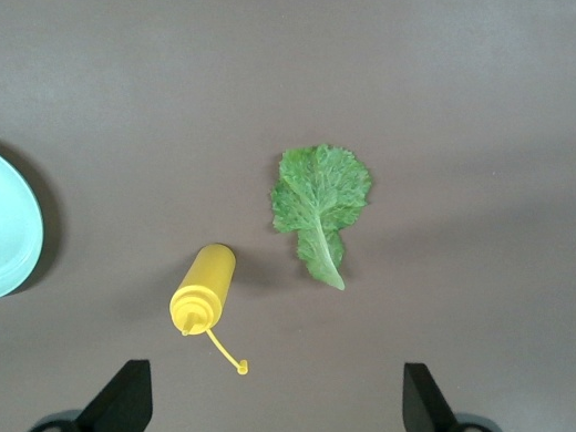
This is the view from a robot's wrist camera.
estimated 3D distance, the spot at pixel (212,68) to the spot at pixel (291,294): 28.9 centimeters
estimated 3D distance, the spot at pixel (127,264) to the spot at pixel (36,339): 16.2 centimeters
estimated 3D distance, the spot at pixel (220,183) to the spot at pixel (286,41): 17.8 centimeters
